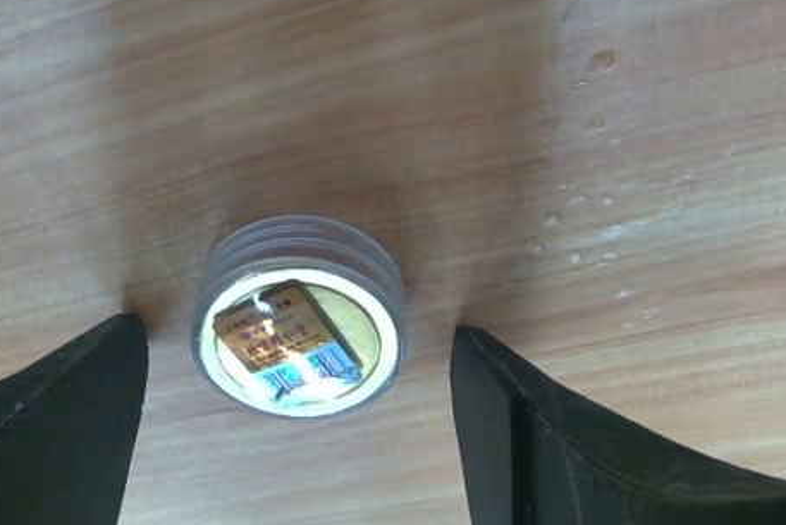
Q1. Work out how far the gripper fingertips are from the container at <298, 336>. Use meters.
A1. I estimate 0.02 meters.

